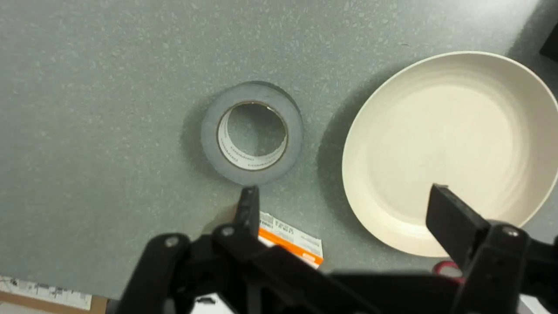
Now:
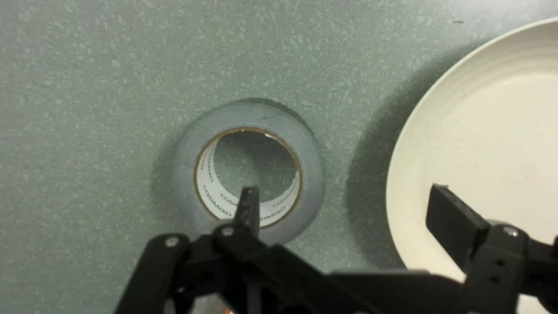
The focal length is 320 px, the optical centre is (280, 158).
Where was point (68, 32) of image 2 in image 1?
[134, 19]
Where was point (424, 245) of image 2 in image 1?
[367, 196]
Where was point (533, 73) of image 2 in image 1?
[451, 85]
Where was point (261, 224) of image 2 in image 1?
[258, 167]
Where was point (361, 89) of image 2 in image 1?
[335, 83]
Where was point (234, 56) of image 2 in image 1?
[250, 50]
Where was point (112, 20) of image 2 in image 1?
[167, 15]
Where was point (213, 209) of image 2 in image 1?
[226, 154]
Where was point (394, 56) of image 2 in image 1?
[360, 63]
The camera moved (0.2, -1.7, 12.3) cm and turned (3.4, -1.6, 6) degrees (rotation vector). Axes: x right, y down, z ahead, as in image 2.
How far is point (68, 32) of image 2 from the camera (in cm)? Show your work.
In image 1: (134, 19)
Lens distortion: small
Corrected for the turn = (134, 19) rotated by (-3.4, 1.6, -6) degrees = (135, 57)
Shift in x = 135 - 68 = 67 px
Pixels from centre = 135 - 280 = -145 px
Depth = (focal length * move right - pixels from centre * move ahead) / shift = (320 * 0.2 - (-145) * 12.3) / 67 = (64 - (-1783.5)) / 67 = 1847.5 / 67 = 27.6 cm
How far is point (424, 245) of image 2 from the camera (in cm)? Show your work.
In image 1: (367, 196)
Lens distortion: small
Corrected for the turn = (367, 196) rotated by (-3.4, 1.6, -6) degrees = (382, 206)
Shift in x = 382 - 424 = -42 px
Pixels from centre = 382 - 280 = 102 px
Depth = (focal length * move right - pixels from centre * move ahead) / shift = (320 * 0.2 - 102 * 12.3) / (-42) = (64 - 1254.6) / (-42) = -1190.6 / (-42) = 28.3 cm
